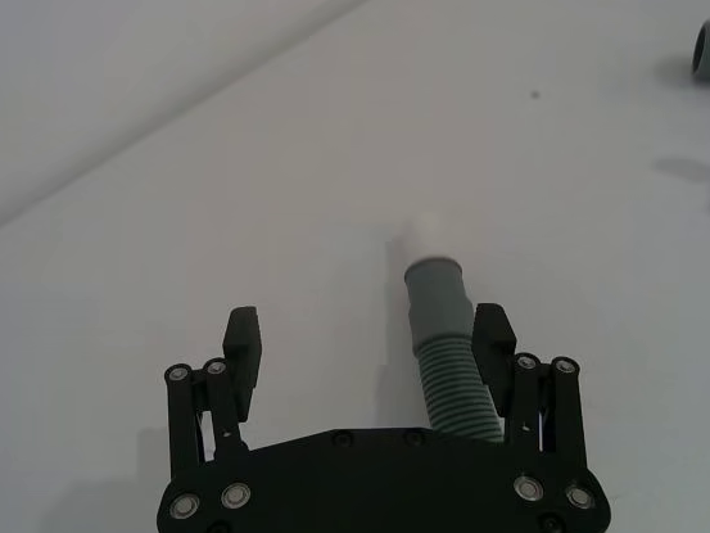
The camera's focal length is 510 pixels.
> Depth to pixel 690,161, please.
The distance from the camera to pixel 690,161 is 0.279 m.
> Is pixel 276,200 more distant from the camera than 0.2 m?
yes
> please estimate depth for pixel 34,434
The photo places pixel 34,434 at a depth of 0.224 m.
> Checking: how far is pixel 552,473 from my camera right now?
Along the camera's viewing axis, pixel 552,473 is 0.102 m out.
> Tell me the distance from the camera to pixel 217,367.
The camera is separated from pixel 217,367 by 0.148 m.
